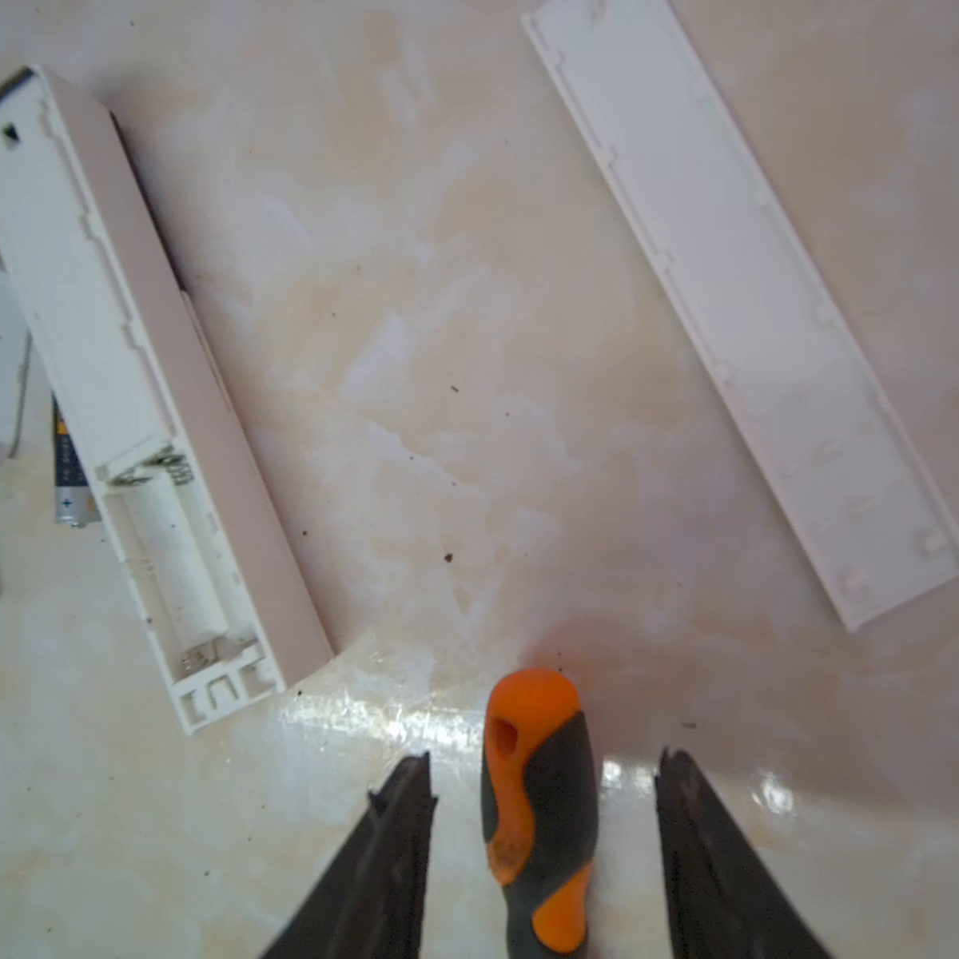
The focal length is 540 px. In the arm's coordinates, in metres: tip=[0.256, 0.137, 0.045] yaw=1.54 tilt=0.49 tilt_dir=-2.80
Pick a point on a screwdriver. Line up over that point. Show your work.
Screwdriver: at (539, 767)
Where the gripper would land: (546, 746)
Offset right in the image ≈ -0.002 m
Offset up in the image ≈ -0.004 m
Image right, in the arm's axes = (cos(yaw), sin(yaw)) = (cos(1.54), sin(1.54)) = (0.031, 1.000)
Image up, in the arm's axes = (-sin(yaw), cos(yaw)) = (-1.000, 0.031)
Move = offset right · image right + offset up · image up = -0.002 · (0.031, 1.000) + (-0.004) · (-1.000, 0.031) = (0.004, -0.002) m
Goal = tip + move = (0.256, 0.137) + (0.004, -0.002) = (0.260, 0.135) m
Distance to move = √(0.004² + (-0.002)²) = 0.004 m
Lined up before the move (within 0.02 m)? 0.004 < 0.02, so yes
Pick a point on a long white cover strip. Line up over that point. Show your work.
Long white cover strip: at (859, 497)
Where the gripper would land: (546, 746)
Offset right in the image ≈ 0.066 m
Offset up in the image ≈ 0.047 m
Image right, in the arm's axes = (cos(yaw), sin(yaw)) = (cos(1.54), sin(1.54)) = (0.031, 1.000)
Image up, in the arm's axes = (-sin(yaw), cos(yaw)) = (-1.000, 0.031)
Move = offset right · image right + offset up · image up = 0.066 · (0.031, 1.000) + 0.047 · (-1.000, 0.031) = (-0.045, 0.067) m
Goal = tip + move = (0.256, 0.137) + (-0.045, 0.067) = (0.211, 0.204) m
Distance to move = √((-0.045)² + 0.067²) = 0.081 m
Lined up before the move (within 0.02 m)? 0.081 ≥ 0.02, so no
